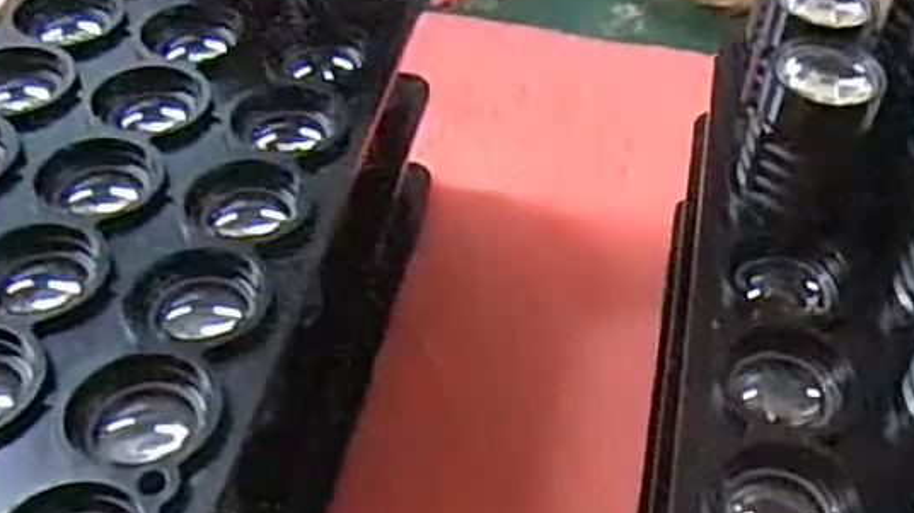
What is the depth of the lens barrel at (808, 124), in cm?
20.6
